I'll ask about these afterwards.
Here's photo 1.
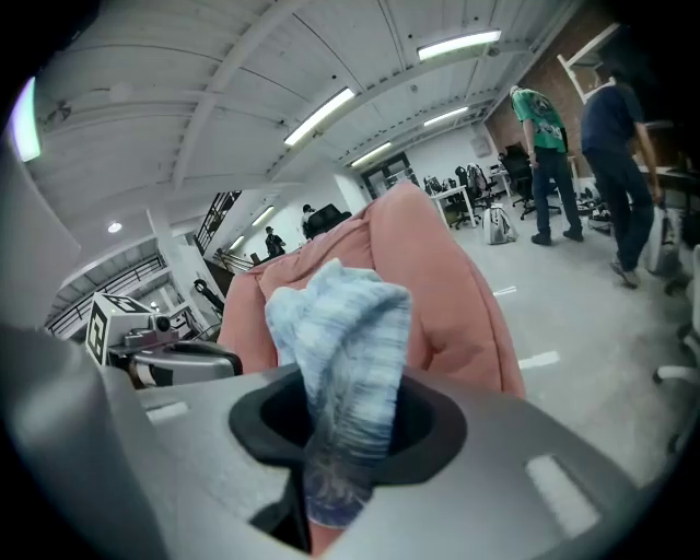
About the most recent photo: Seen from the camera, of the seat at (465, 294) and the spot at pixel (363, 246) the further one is the spot at pixel (363, 246).
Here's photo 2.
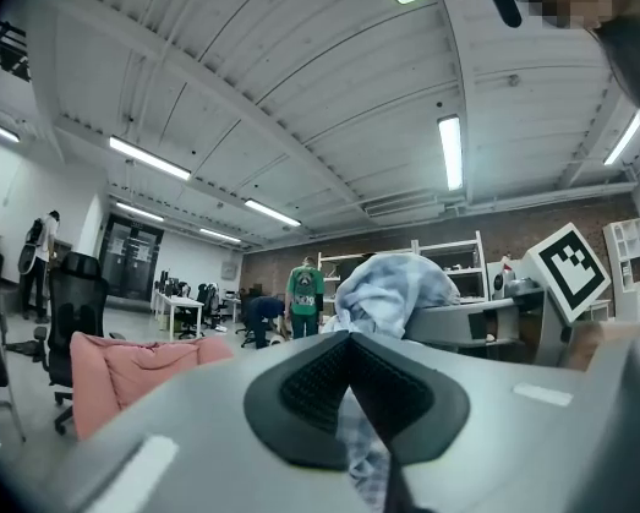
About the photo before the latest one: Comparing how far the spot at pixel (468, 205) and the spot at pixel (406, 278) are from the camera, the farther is the spot at pixel (468, 205).
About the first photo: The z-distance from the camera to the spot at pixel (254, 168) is 2811mm.
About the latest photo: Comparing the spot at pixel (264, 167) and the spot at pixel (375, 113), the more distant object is the spot at pixel (264, 167).
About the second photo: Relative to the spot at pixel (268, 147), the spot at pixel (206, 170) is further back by 523mm.
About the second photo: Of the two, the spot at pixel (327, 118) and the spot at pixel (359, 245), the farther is the spot at pixel (359, 245).
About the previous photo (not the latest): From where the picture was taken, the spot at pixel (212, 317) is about 1720mm away.
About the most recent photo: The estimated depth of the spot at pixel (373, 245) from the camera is 4029mm.
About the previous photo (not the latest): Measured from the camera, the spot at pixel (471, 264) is 177mm away.
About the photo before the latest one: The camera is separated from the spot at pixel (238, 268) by 5290mm.
